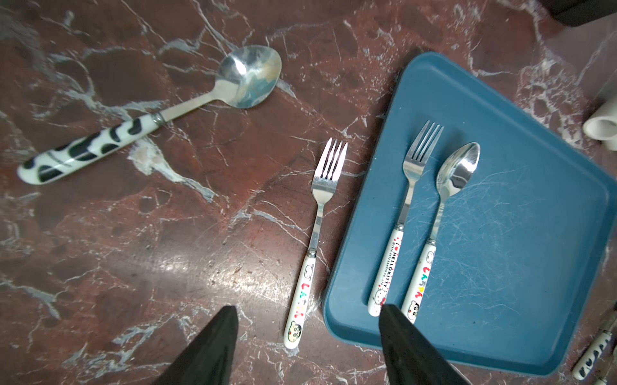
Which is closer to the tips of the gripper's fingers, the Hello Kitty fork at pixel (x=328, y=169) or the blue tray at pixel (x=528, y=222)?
Hello Kitty fork
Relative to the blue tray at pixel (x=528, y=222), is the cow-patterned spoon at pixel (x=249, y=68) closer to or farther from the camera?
closer
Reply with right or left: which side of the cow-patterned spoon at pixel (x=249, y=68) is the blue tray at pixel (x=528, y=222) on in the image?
right
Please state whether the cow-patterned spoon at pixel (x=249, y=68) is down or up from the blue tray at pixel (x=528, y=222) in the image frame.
up
